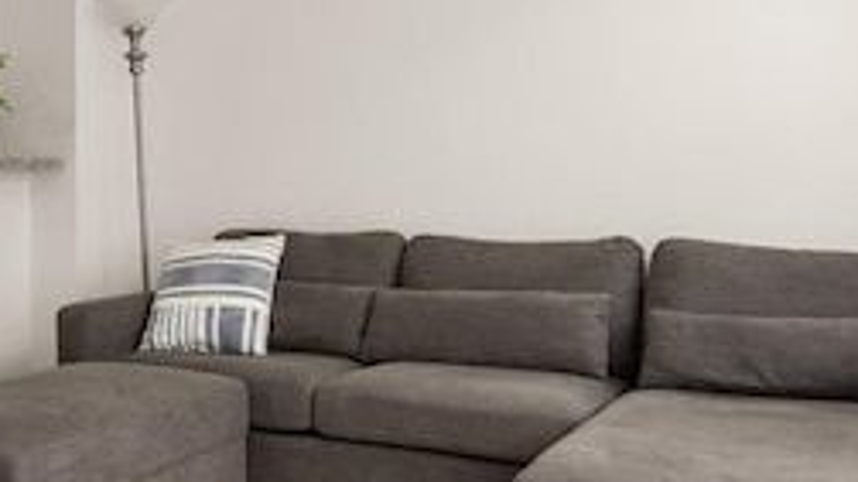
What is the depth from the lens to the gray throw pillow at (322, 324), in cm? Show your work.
Edge pixels: (270, 318), (367, 318)
Physical span parallel to the image plane ≈ 33.0 cm
Span in the image = 367 − 270 = 97 px
Focal length ≈ 1050 px
Depth = focal length × physical span ÷ span in the image = 1050 × 33.0 ÷ 97 = 357.2 cm
